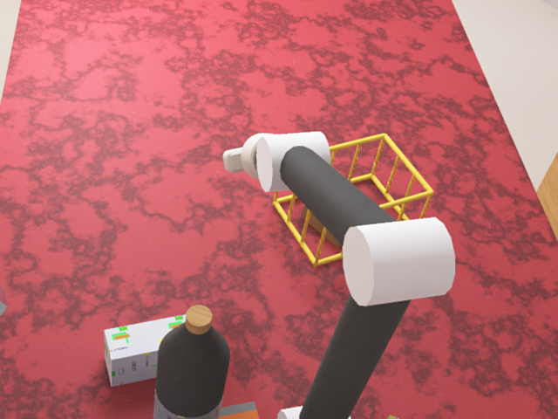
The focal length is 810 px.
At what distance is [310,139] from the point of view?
1083 millimetres

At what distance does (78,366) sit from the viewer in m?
1.220

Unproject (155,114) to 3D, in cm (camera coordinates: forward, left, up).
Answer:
(163.4, 24.8, 19.0)

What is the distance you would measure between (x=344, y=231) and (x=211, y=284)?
574 mm

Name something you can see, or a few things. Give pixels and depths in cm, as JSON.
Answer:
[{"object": "box", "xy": [136, 349], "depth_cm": 116.9}]

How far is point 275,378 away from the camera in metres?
1.255

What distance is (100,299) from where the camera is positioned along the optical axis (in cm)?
130.8

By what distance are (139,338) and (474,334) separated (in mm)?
566

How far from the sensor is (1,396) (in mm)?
1168

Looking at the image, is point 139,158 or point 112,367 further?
point 139,158

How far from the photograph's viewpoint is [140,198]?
147.2 centimetres

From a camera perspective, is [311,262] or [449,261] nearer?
[449,261]

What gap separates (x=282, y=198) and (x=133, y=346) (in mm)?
455

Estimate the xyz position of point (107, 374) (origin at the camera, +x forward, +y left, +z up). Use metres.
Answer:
(1.217, 0.257, -0.247)

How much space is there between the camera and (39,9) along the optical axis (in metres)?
1.821

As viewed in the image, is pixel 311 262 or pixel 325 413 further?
pixel 311 262

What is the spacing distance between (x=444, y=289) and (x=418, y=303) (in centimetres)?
65.2

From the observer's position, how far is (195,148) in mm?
1583
